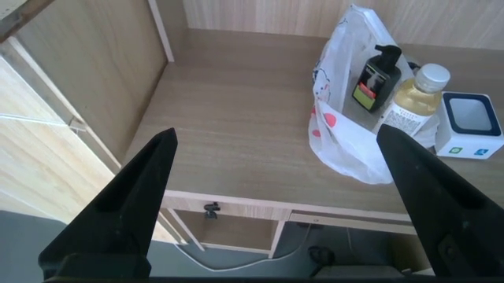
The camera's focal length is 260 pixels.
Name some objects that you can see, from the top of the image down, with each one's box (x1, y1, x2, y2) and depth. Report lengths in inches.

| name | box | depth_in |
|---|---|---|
| white plastic bag | [309, 5, 439, 184] | 17.1 |
| black pump bottle | [352, 45, 402, 112] | 18.7 |
| clear bottle with white cap | [373, 64, 450, 136] | 14.7 |
| white box | [435, 91, 504, 160] | 17.8 |

